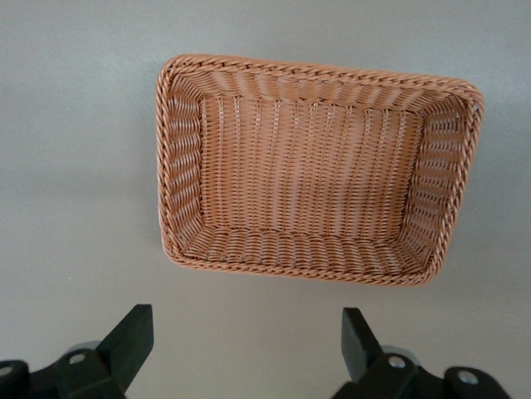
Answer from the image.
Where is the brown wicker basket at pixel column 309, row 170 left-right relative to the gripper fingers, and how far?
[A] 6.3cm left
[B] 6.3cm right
B
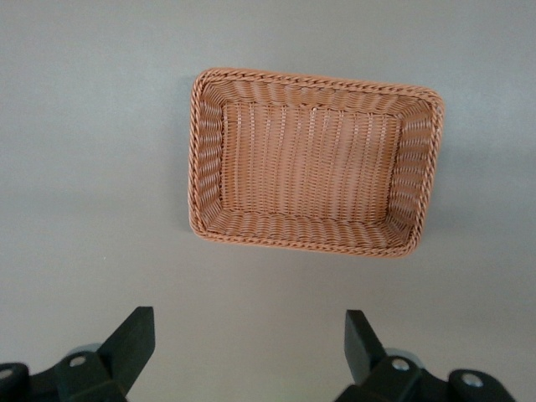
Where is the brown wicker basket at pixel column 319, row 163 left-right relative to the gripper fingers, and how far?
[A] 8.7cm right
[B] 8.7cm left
A
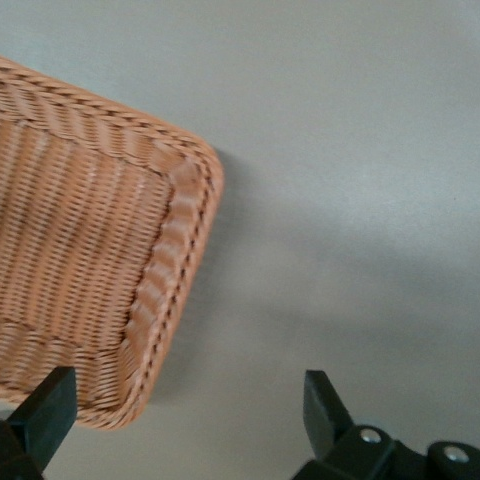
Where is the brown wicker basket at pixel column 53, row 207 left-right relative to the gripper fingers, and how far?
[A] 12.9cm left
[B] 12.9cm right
A
